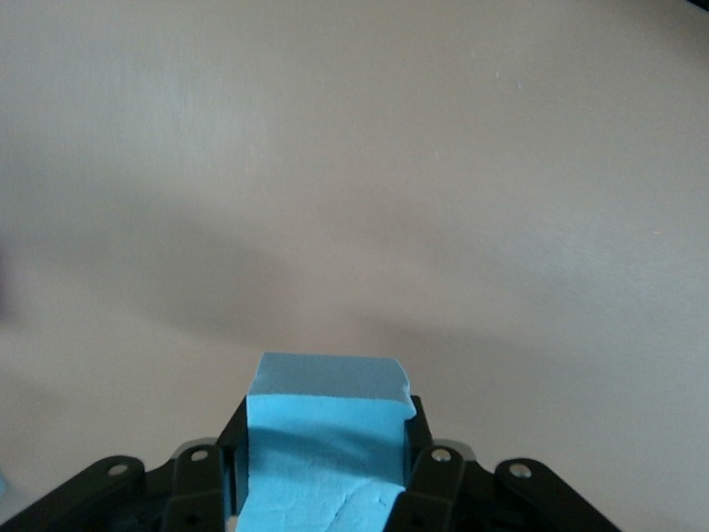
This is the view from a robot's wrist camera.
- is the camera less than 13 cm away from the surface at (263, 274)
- no
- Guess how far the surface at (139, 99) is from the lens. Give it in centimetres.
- 27.9 cm
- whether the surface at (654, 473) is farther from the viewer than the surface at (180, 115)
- yes
